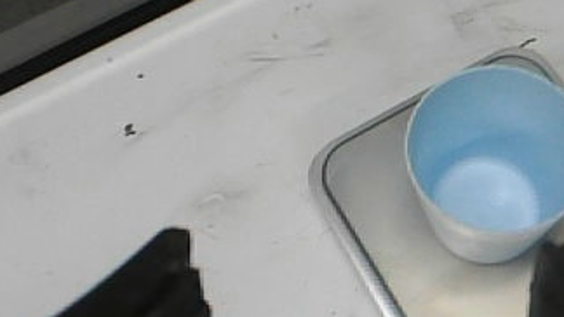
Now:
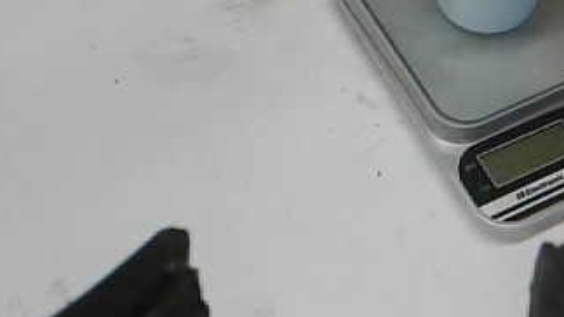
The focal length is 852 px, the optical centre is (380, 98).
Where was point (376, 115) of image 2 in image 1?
out of view
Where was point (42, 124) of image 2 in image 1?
out of view
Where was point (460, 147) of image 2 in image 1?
out of view
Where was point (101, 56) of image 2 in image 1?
[60, 288]
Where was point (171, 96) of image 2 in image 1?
out of view
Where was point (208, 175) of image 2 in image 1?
out of view
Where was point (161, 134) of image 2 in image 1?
out of view
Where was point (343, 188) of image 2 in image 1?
out of view
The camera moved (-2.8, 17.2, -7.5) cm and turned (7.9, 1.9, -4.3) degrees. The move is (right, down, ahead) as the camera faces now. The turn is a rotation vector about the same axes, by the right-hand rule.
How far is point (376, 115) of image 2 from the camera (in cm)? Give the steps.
Same point in image 1: out of view, so can't triangulate
Estimated depth ≈ 48.3 cm
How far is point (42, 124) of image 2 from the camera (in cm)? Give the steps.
Same point in image 1: out of view, so can't triangulate
Estimated depth ≈ 47.5 cm
